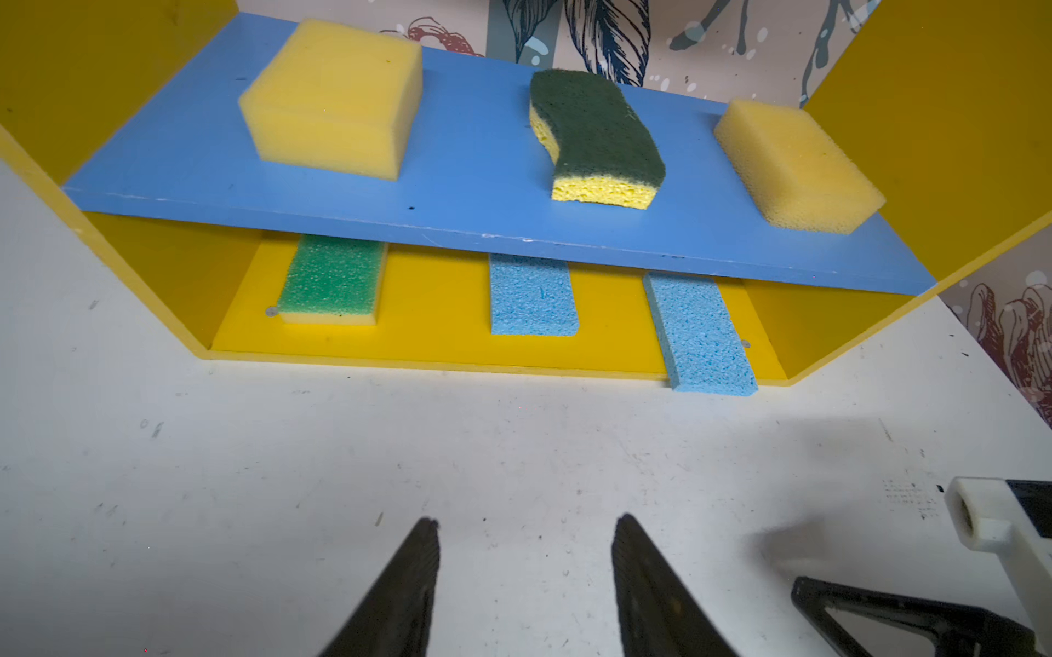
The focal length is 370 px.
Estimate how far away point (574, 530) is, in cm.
25.5
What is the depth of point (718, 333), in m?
0.347
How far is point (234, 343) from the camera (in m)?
0.274
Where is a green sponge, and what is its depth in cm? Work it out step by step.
Location: (333, 278)
Opposite edges: (286, 277), (379, 287)
Size in the image = √((379 - 286)² + (287 - 277)²) = 94 px
True size ≈ 7.0 cm
Distance from the camera = focal length × true size / size in the image = 370 × 7.0 / 94 = 27.6 cm
